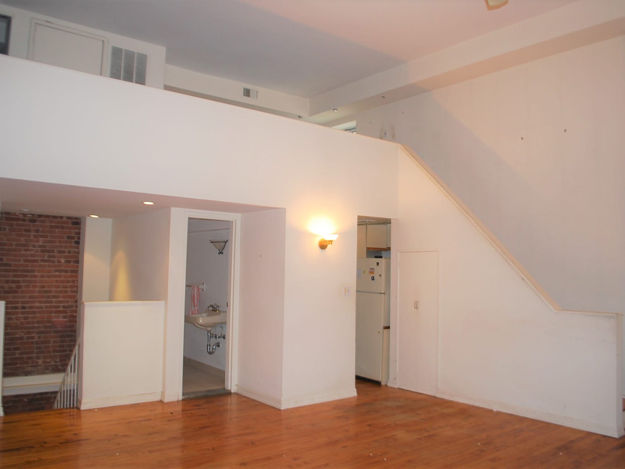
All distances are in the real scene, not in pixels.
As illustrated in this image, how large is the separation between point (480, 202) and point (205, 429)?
467 centimetres

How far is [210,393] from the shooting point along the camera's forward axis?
19.4 feet

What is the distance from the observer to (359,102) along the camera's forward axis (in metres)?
8.49

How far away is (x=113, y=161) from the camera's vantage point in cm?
450

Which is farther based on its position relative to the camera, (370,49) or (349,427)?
(370,49)

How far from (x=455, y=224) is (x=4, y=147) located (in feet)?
15.3

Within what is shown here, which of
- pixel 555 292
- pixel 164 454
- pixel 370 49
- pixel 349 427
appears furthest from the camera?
pixel 370 49

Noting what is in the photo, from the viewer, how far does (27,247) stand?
23.7ft

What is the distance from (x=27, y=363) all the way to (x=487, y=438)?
6.17 m

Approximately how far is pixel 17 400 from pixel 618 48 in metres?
8.87

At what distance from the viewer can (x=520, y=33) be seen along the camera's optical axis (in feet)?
20.1

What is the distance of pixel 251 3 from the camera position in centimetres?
601

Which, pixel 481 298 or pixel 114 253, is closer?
pixel 481 298

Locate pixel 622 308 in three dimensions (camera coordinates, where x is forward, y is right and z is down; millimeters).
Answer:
(5478, 3439, 825)

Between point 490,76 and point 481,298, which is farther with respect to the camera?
point 490,76

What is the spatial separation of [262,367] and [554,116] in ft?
15.5

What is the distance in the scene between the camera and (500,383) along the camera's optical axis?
5425mm

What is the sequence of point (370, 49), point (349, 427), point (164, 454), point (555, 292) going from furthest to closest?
point (370, 49) → point (555, 292) → point (349, 427) → point (164, 454)

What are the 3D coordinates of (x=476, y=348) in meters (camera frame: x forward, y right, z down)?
(5.67, 1.88, 1.30)

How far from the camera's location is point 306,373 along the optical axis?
18.6 feet

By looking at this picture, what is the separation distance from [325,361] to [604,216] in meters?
3.63

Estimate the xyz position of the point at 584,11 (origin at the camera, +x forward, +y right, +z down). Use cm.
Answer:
(556, 306, -251)

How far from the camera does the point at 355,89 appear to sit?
8503mm
